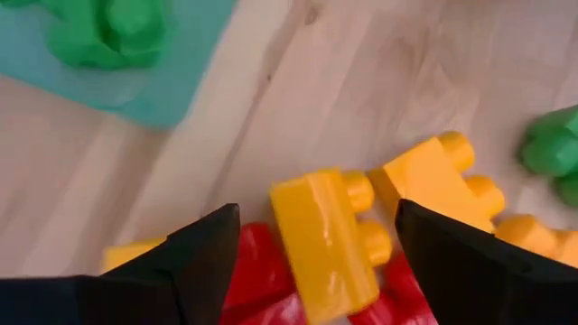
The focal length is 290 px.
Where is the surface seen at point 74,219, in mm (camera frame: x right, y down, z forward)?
(-137, 36, 186)

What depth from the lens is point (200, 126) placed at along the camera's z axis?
0.20m

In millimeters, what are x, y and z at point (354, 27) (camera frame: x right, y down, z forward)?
(48, -100, 213)

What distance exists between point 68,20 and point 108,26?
2.1 centimetres

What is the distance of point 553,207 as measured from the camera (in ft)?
0.66

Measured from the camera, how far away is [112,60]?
0.616ft

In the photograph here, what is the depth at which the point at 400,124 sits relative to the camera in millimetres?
204

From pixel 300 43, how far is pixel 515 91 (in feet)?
0.53

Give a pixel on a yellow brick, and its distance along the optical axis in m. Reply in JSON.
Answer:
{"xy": [327, 242], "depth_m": 0.138}

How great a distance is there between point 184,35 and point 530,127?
0.26 m

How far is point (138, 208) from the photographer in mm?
188

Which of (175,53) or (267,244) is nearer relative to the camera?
(267,244)

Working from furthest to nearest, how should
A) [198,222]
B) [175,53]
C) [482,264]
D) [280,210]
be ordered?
[175,53]
[280,210]
[198,222]
[482,264]

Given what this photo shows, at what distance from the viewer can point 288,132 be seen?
0.20 metres

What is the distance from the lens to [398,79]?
0.685 feet

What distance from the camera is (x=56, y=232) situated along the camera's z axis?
0.18 m

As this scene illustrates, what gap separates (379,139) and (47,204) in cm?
22.3

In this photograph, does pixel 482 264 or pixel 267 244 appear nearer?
pixel 482 264
